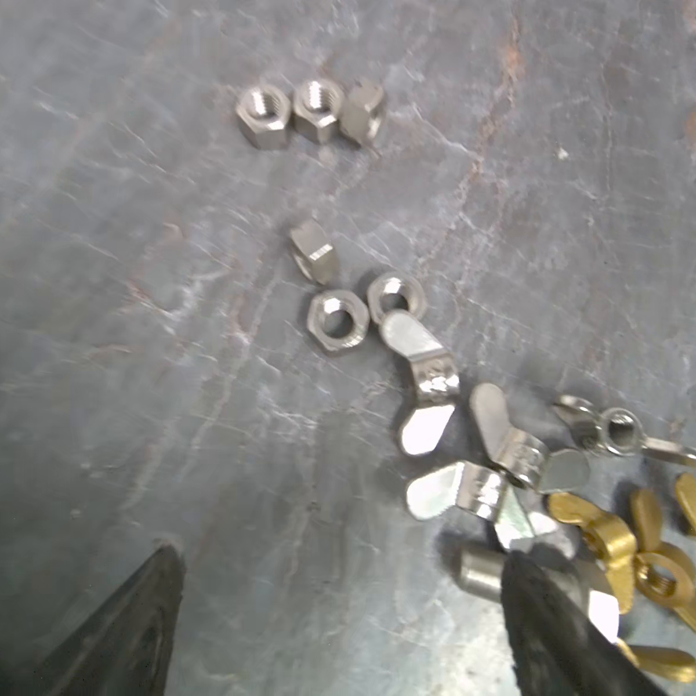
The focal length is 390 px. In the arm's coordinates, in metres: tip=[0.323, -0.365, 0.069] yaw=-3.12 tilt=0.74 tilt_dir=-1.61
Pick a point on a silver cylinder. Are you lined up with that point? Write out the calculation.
Silver cylinder: pixel (479, 569)
Where the gripper would land, going straight down: (333, 526)
Error right in the picture ≈ 0.050 m
Error up in the picture ≈ -0.012 m
Picture right, in the arm's axes = (cos(yaw), sin(yaw)) = (cos(-3.12), sin(-3.12)) = (-1.000, -0.022)
Picture up, in the arm's axes = (-sin(yaw), cos(yaw)) = (0.022, -1.000)
Move = error right × picture right + error up × picture up = 0.050 × (-1.000, -0.022) + (-0.012) × (0.022, -1.000) = (-0.050, 0.011) m
Goal = tip + move = (0.323, -0.365) + (-0.050, 0.011) = (0.273, -0.354) m
Distance to move = √((-0.050)² + 0.011²) = 0.051 m
Lined up (within 0.02 m)? 0.051 ≥ 0.02, so no
